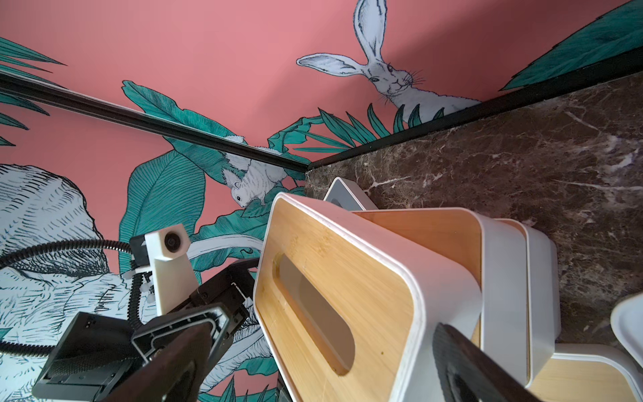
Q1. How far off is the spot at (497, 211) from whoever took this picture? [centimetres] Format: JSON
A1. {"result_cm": 36.0}

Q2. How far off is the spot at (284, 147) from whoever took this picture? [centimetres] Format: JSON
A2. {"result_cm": 75.3}

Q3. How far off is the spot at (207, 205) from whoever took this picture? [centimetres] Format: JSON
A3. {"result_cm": 72.5}

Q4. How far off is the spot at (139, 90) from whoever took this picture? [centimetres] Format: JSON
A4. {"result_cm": 51.1}

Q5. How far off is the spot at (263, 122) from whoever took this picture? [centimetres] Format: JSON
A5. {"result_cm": 59.4}

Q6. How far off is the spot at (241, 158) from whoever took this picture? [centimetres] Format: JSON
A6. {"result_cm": 78.9}

